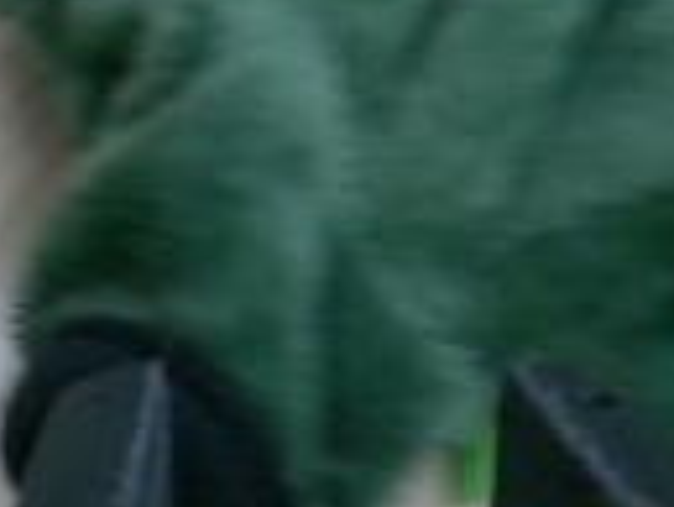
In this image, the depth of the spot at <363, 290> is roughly 10.5 cm.
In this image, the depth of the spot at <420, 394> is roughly 10.7 cm.
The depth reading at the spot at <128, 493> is 7.7 cm.
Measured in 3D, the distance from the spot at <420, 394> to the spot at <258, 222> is 2.3 cm.
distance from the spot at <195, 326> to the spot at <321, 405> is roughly 1.4 cm
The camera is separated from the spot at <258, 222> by 10.0 cm.
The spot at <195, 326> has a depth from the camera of 10.0 cm.
